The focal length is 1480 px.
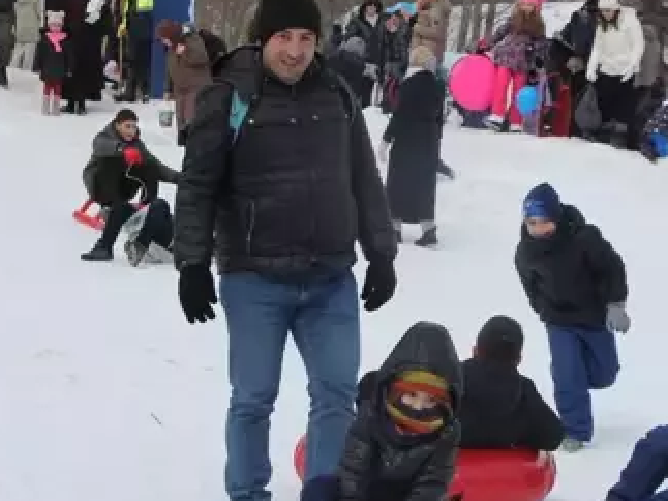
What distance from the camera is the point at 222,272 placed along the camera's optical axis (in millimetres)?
4375

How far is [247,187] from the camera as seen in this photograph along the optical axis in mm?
4233

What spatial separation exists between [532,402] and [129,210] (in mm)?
5176

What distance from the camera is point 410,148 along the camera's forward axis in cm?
1152

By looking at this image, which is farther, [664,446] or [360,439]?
[664,446]

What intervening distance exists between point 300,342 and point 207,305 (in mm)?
400

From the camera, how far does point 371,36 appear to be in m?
17.8

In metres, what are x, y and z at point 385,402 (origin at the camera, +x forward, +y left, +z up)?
(4.02, -0.14, -0.41)

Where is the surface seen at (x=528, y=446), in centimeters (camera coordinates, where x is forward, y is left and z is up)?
(530, -70, -70)

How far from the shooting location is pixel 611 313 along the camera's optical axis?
6.33 metres

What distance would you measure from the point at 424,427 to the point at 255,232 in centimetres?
75

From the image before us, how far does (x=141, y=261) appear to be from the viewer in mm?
9798

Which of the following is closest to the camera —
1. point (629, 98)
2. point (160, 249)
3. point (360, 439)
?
point (360, 439)

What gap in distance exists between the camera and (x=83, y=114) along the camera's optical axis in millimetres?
16213

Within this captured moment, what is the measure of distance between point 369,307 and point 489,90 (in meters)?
12.4

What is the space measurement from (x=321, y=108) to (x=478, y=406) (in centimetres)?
149

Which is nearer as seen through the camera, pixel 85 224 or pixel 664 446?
pixel 664 446

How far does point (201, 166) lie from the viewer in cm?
421

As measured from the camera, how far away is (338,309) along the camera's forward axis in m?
4.36

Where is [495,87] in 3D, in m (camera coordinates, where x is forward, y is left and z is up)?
(16.43, -1.78, 1.79)

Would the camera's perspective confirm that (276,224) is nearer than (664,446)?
Yes

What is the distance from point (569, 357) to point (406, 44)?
11550 millimetres

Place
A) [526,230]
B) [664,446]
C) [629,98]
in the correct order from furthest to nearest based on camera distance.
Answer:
[629,98] → [526,230] → [664,446]
